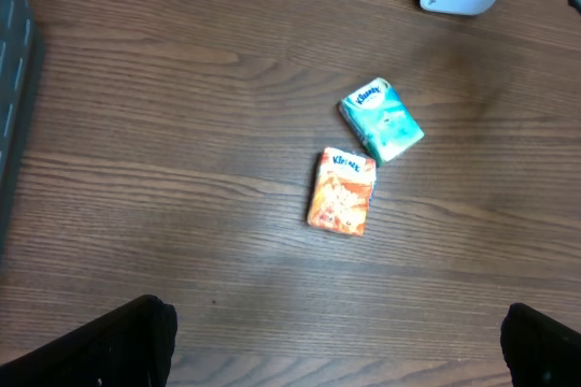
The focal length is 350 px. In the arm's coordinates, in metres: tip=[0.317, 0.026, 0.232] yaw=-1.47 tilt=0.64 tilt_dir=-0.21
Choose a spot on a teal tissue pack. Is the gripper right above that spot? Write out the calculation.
Teal tissue pack: pixel (373, 111)
Going straight down, the gripper lands at: (277, 267)
Offset right in the picture ≈ 0.085 m
Offset up in the picture ≈ 0.150 m
Picture right, in the arm's axes = (cos(yaw), sin(yaw)) = (cos(-1.47), sin(-1.47)) = (0.101, -0.995)
Picture up, in the arm's axes = (-sin(yaw), cos(yaw)) = (0.995, 0.101)
Move = offset right × picture right + offset up × picture up = 0.085 × (0.101, -0.995) + 0.150 × (0.995, 0.101) = (0.158, -0.069) m
Goal = tip + move = (0.317, 0.026) + (0.158, -0.069) = (0.475, -0.043) m
Length of the move = √(0.158² + (-0.069)²) = 0.172 m
Lined up (within 0.02 m)? 0.172 ≥ 0.02, so no
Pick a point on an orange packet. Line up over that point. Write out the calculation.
Orange packet: pixel (345, 181)
Going straight down, the gripper lands at: (277, 267)
Offset right in the picture ≈ 0.056 m
Offset up in the picture ≈ 0.080 m
Picture right, in the arm's axes = (cos(yaw), sin(yaw)) = (cos(-1.47), sin(-1.47)) = (0.101, -0.995)
Picture up, in the arm's axes = (-sin(yaw), cos(yaw)) = (0.995, 0.101)
Move = offset right × picture right + offset up × picture up = 0.056 × (0.101, -0.995) + 0.080 × (0.995, 0.101) = (0.085, -0.048) m
Goal = tip + move = (0.317, 0.026) + (0.085, -0.048) = (0.402, -0.022) m
Length of the move = √(0.085² + (-0.048)²) = 0.098 m
Lined up before the move (within 0.02 m)? 0.098 ≥ 0.02, so no
